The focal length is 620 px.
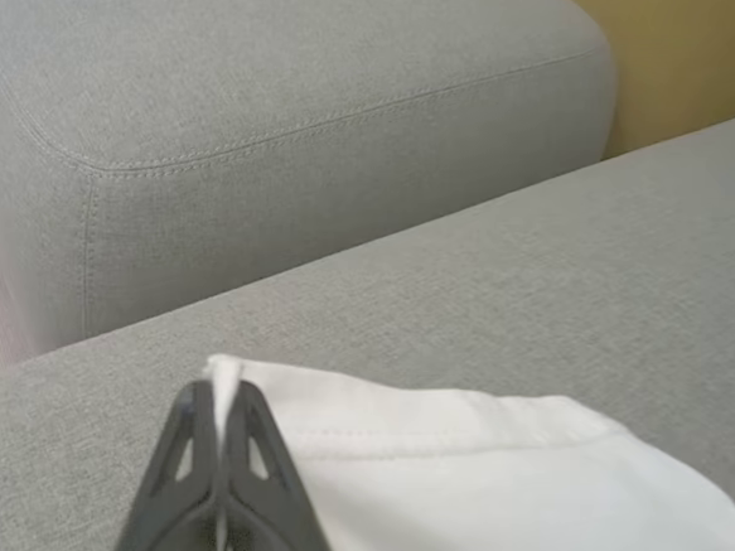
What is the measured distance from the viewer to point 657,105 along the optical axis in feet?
2.300

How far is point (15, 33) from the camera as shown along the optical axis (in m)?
0.457

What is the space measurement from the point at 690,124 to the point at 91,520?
2.254ft

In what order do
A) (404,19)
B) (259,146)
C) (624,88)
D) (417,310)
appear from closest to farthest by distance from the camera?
(417,310)
(259,146)
(404,19)
(624,88)

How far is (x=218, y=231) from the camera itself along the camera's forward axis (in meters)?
0.420

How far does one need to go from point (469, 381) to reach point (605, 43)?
509 mm

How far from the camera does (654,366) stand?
0.884 ft

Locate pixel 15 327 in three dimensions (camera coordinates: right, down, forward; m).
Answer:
(-0.413, 0.057, 0.662)

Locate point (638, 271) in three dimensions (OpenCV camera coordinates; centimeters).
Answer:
(12.2, 0.0, 32.1)

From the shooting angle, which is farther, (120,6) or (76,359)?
(120,6)

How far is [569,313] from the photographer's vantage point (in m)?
0.289

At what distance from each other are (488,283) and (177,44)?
295mm

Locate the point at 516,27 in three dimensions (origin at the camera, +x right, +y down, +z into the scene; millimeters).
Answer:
(119, -207, 584)

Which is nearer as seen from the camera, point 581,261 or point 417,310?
point 417,310

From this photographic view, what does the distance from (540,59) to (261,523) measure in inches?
22.38

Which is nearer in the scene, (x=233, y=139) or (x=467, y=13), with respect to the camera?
(x=233, y=139)

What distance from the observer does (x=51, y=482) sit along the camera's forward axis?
187mm

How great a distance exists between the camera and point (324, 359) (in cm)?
24.9

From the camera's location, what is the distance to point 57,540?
17.1 centimetres

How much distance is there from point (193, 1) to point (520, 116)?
0.929 feet

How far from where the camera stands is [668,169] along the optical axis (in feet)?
1.372

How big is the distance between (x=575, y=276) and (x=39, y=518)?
251 millimetres

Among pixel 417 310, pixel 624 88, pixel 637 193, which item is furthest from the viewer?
pixel 624 88
